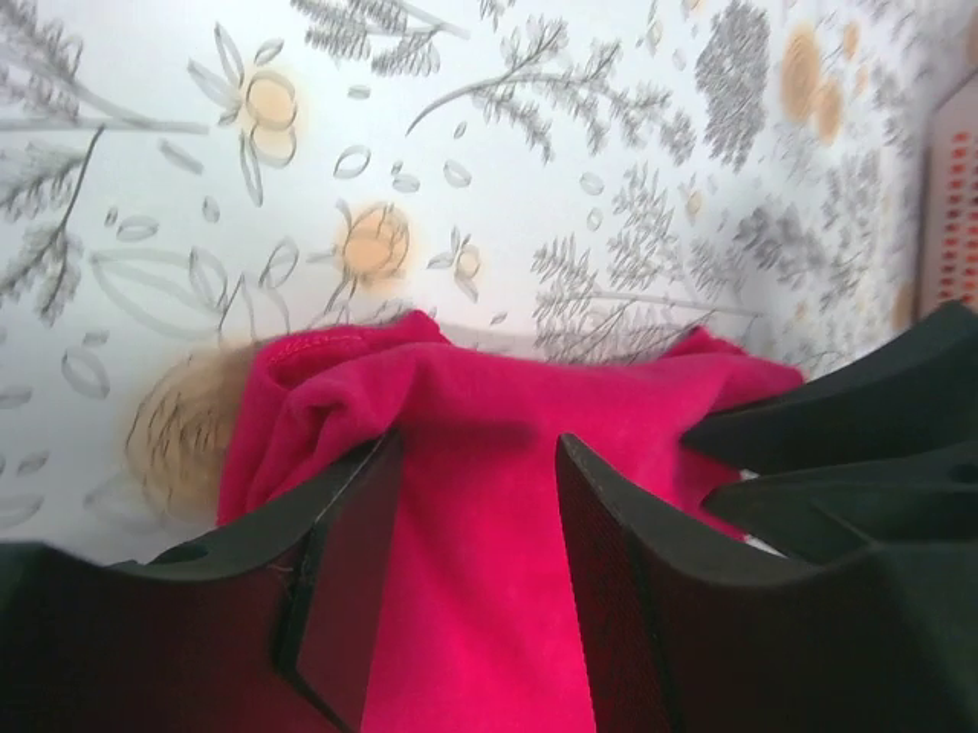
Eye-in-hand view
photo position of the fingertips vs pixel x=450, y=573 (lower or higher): higher
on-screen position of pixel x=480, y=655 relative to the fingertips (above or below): below
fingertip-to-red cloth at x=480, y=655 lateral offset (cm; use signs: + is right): 0.3
